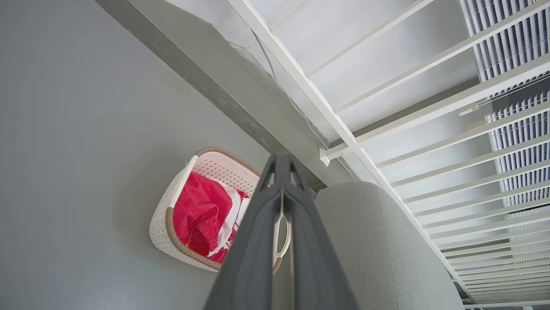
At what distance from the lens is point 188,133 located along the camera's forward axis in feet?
1.937

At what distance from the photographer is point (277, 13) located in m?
0.813

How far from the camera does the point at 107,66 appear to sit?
1.601 feet

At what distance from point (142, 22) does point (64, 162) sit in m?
0.408

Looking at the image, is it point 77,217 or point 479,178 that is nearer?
point 77,217

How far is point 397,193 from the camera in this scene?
3.903ft

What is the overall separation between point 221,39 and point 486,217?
69.79 inches

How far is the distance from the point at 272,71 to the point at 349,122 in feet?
1.668

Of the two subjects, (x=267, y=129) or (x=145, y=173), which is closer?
(x=145, y=173)

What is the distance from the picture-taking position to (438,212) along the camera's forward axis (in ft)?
4.068

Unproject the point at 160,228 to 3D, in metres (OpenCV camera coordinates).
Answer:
(-0.195, 0.140, 0.354)

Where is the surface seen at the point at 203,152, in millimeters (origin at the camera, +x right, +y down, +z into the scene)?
(-143, 9, 425)

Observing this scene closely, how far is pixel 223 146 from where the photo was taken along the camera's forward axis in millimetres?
668

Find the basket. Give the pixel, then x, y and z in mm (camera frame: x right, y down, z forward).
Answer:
(165, 224), at (-171, 121, 325)

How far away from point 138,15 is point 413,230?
1037 millimetres

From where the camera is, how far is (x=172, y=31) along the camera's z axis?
23.39 inches

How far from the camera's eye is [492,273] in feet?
5.092
